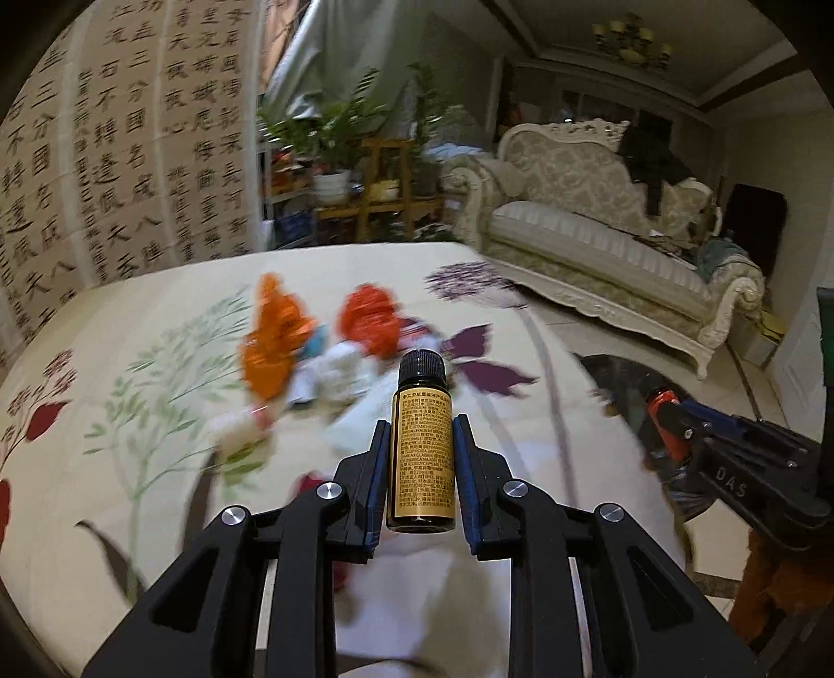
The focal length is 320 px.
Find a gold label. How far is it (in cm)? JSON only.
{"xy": [421, 449], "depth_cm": 10.3}
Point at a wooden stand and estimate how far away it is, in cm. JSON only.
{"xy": [376, 172], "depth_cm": 120.4}
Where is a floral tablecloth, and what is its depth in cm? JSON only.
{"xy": [157, 334], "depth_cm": 26.2}
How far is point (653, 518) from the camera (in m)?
0.153
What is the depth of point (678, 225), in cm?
143.7
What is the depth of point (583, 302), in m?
1.512
